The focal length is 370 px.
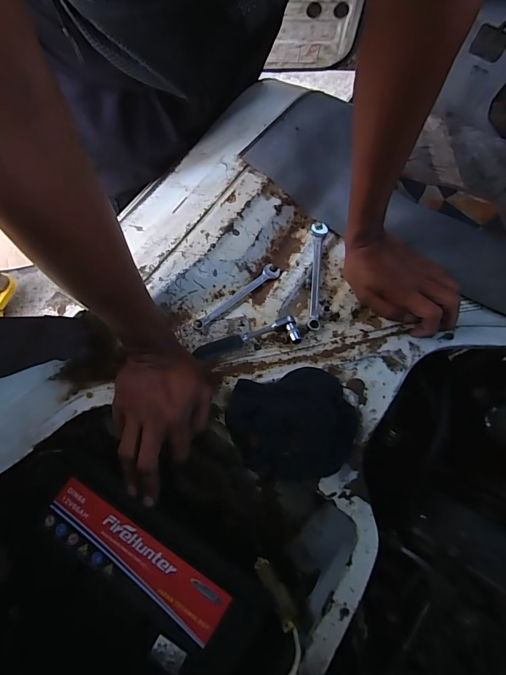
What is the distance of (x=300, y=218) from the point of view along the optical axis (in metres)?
0.531

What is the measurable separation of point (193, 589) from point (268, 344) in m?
0.275

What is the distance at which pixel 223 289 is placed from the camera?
496mm

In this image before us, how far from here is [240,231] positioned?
49.2 centimetres

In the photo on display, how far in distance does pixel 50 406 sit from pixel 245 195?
35.6cm

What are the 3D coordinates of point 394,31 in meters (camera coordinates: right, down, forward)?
(0.105, -0.228, 0.277)

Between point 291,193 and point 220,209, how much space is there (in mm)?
104

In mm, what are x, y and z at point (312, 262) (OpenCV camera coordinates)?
(81, -102, 506)

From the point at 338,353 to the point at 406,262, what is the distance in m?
0.139

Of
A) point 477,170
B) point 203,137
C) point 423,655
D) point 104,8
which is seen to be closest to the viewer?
point 104,8

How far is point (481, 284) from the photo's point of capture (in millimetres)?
487

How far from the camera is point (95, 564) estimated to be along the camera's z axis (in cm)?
36.6

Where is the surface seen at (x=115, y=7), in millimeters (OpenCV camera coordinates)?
(-124, -296, 335)

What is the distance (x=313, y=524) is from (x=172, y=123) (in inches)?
22.06

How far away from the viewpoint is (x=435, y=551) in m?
0.431

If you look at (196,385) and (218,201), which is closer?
(196,385)

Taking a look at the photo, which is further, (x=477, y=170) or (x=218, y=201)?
(x=477, y=170)

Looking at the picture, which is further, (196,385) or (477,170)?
(477,170)

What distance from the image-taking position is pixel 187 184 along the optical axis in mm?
525

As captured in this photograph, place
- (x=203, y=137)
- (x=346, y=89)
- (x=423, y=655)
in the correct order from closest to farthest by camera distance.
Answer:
(x=423, y=655) < (x=203, y=137) < (x=346, y=89)

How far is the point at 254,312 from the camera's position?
0.493 m

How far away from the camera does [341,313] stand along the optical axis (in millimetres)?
490

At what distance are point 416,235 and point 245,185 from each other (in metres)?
0.242
